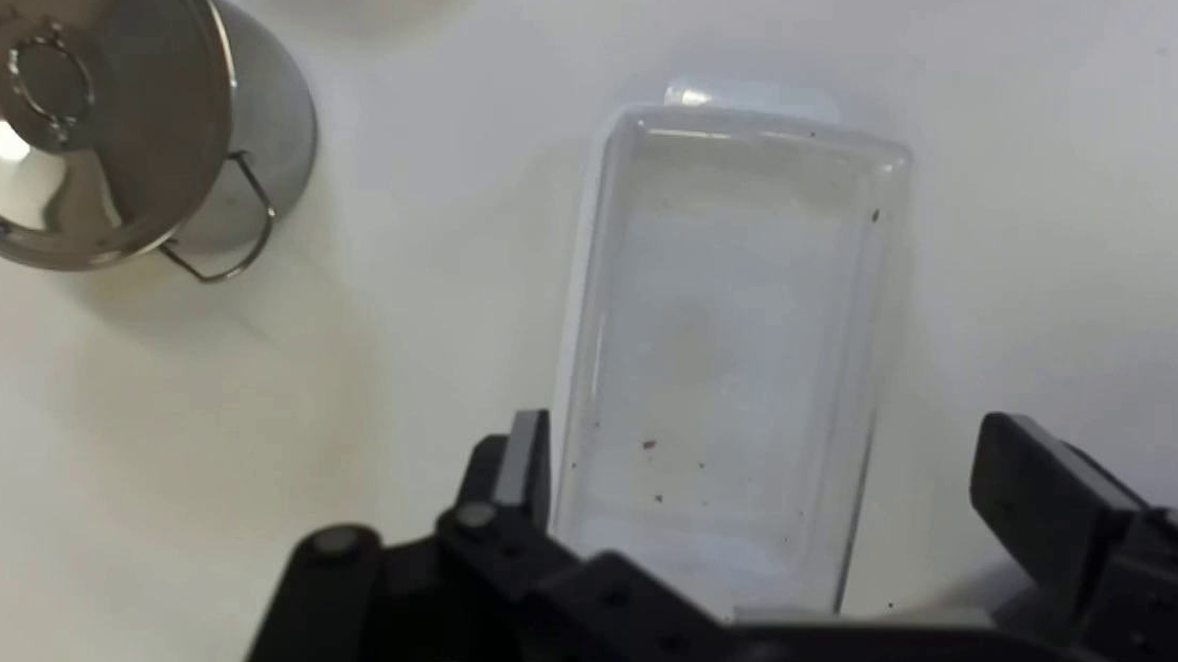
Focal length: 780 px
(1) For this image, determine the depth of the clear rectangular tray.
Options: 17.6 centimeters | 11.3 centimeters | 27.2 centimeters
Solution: 27.2 centimeters
